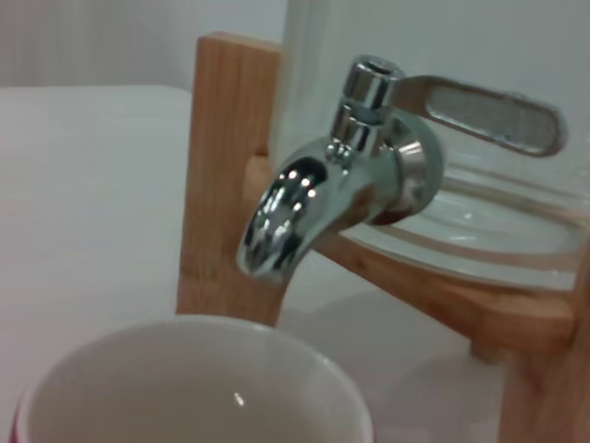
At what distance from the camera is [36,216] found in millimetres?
452

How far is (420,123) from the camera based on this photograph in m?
0.200

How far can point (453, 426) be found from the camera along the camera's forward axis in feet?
1.056

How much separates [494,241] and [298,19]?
0.094m

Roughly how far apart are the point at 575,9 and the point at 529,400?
0.118 m

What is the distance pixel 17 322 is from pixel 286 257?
0.709 feet

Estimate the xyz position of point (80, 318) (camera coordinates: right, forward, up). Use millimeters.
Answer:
(-102, 361, -46)

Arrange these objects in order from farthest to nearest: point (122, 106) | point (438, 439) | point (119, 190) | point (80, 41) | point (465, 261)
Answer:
1. point (80, 41)
2. point (122, 106)
3. point (119, 190)
4. point (438, 439)
5. point (465, 261)

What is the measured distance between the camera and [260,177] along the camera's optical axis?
10.60 inches

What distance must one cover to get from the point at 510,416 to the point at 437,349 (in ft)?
0.441

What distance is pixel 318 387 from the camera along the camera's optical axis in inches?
7.53

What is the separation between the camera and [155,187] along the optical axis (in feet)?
1.690

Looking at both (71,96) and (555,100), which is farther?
(71,96)

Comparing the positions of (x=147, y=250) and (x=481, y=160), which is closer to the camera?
(x=481, y=160)

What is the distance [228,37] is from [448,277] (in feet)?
0.432

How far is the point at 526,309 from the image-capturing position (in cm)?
20.9

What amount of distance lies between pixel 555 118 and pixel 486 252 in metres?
0.083

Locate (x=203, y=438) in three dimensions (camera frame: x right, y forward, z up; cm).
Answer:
(-2.4, 19.9, -5.7)

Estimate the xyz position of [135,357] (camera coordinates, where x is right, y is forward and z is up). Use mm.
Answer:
(-40, 190, -34)

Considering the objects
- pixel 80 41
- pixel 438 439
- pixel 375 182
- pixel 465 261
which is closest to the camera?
pixel 375 182

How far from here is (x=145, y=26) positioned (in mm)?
724

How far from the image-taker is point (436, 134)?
0.207 m
